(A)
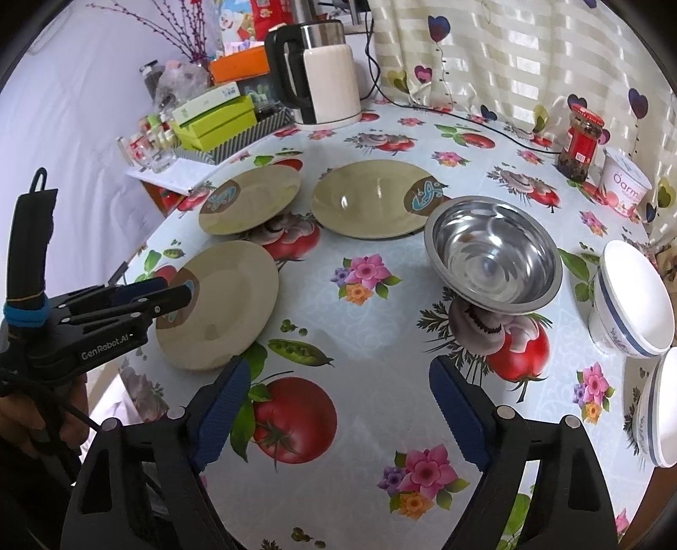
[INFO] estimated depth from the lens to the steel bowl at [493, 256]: 8.7 inches
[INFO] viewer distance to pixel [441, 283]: 8.5 inches
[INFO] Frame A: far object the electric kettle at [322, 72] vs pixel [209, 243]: the electric kettle at [322, 72]
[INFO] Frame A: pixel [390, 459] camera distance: 5.7 inches
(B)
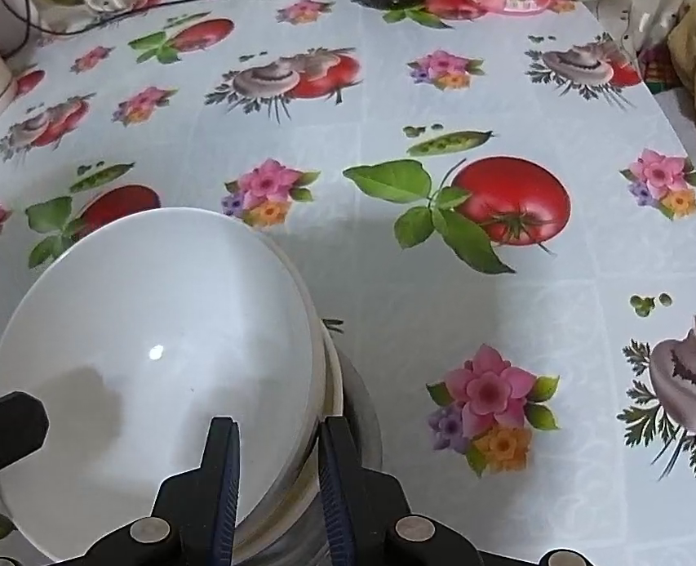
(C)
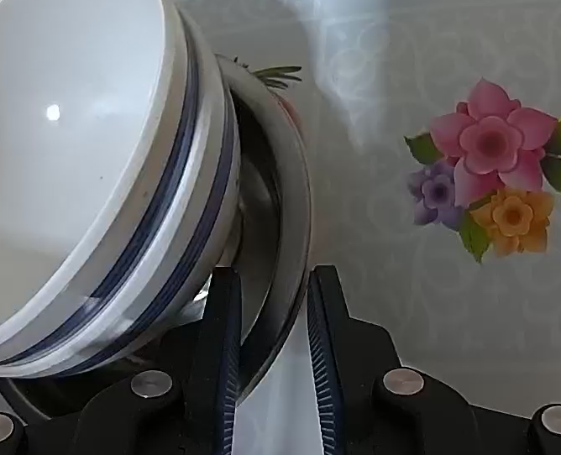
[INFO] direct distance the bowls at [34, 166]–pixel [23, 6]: 2.0 inches
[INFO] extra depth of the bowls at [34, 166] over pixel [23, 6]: 0.9 inches
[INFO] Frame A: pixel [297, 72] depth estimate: 13.8 inches
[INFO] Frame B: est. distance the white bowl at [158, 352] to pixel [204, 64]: 12.8 inches
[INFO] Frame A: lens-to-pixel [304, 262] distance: 10.0 inches
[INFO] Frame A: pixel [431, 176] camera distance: 10.9 inches
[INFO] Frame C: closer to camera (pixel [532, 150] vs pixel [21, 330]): pixel [21, 330]
